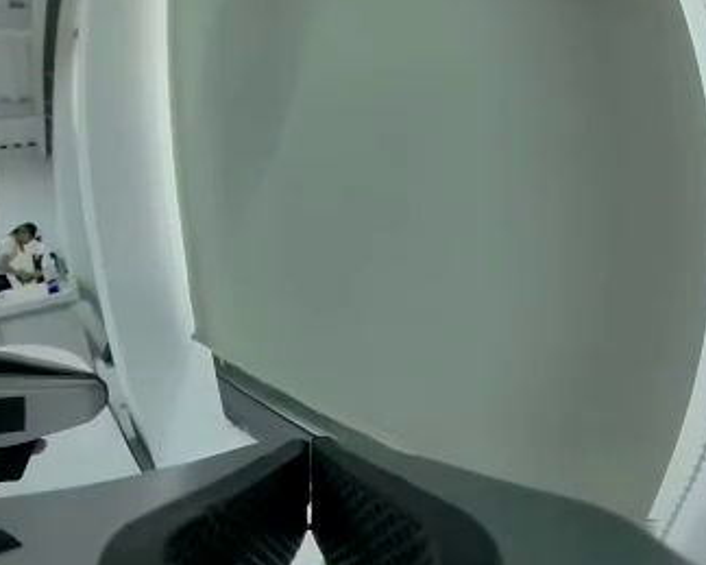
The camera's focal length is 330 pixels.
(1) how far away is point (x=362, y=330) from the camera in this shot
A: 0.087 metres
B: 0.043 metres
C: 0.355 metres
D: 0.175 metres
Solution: C
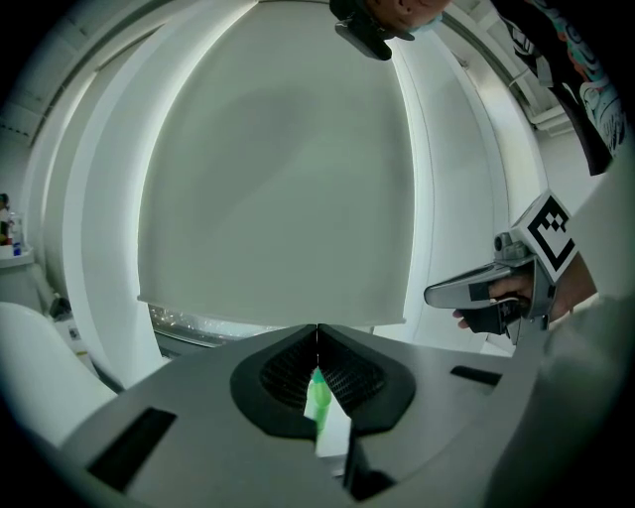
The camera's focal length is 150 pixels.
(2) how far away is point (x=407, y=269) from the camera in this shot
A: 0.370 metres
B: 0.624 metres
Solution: A
